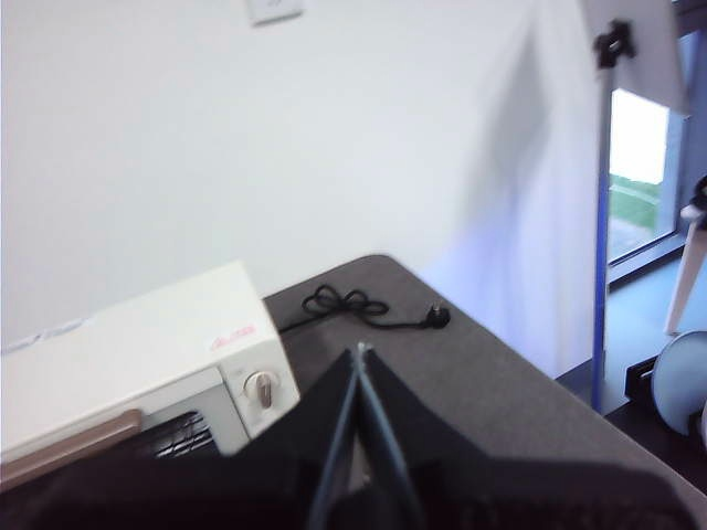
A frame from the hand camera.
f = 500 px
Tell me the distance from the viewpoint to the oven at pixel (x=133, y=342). Looks like 54.3 cm.
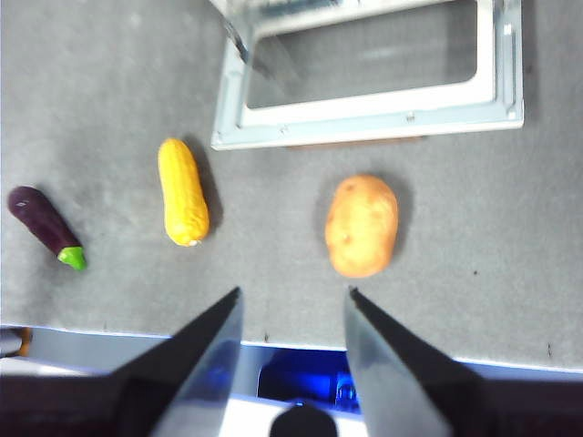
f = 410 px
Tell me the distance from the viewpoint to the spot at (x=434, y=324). Looks like 35.5 cm.
